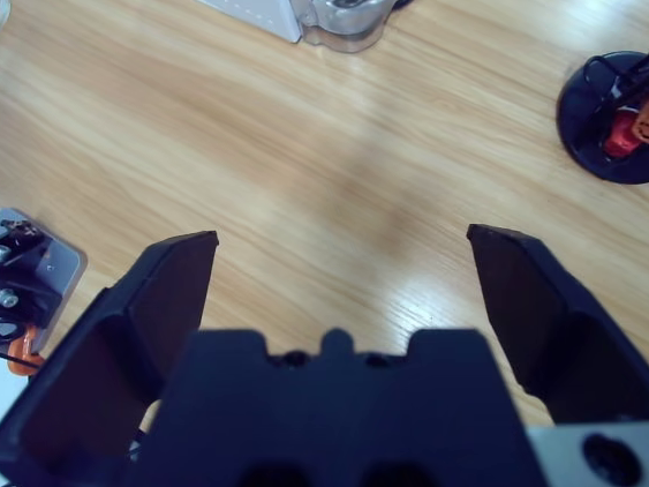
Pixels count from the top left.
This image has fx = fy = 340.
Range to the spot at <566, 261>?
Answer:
10.8 in
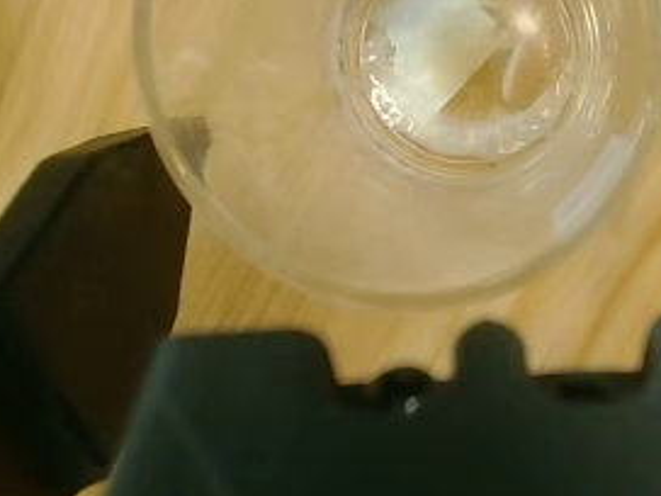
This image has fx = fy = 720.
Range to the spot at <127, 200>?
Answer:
4.1 in
